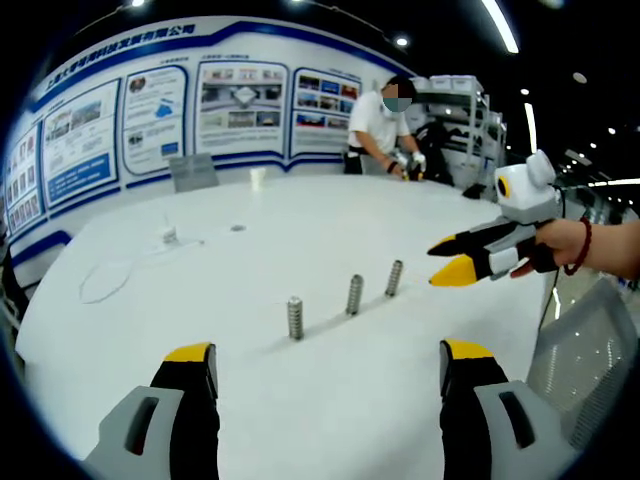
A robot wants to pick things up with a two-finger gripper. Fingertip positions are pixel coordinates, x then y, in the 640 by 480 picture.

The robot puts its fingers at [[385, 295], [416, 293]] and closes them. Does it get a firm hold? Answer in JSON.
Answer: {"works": false, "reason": "misses"}

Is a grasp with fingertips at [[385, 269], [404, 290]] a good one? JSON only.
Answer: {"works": true}

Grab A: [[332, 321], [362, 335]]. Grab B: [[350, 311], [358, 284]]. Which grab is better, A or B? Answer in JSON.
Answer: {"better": "B", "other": "misses"}

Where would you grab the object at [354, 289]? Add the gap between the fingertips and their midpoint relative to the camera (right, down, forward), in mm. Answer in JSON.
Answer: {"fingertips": [[333, 290], [377, 302]], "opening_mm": 57, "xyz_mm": [38, 65, 256]}

